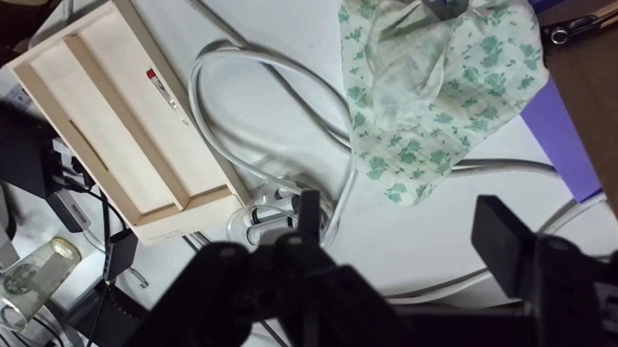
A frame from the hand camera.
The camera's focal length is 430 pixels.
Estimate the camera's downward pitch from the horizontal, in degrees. 52
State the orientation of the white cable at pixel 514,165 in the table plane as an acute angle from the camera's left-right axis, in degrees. 10
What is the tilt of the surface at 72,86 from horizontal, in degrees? 2
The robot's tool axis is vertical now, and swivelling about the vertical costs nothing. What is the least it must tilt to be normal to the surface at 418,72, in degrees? 11
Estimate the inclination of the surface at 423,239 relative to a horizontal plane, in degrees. 0
